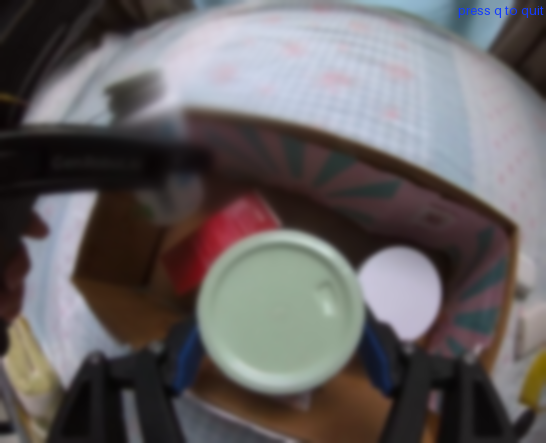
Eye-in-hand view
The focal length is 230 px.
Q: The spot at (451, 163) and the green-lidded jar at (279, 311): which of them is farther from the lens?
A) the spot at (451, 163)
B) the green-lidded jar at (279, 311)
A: A
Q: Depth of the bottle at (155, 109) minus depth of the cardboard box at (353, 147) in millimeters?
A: -24mm
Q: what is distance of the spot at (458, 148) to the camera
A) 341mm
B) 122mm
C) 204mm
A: C
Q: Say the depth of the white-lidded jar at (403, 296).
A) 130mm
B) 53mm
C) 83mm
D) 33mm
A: A
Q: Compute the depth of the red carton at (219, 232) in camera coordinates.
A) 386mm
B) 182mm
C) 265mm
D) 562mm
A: B
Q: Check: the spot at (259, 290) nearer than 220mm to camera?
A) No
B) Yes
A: B
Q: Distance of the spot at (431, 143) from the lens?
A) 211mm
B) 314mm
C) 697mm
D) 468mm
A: A
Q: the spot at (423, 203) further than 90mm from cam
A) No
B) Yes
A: B
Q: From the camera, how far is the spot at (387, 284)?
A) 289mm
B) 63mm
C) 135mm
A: C
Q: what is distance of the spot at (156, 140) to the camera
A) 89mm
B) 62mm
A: A
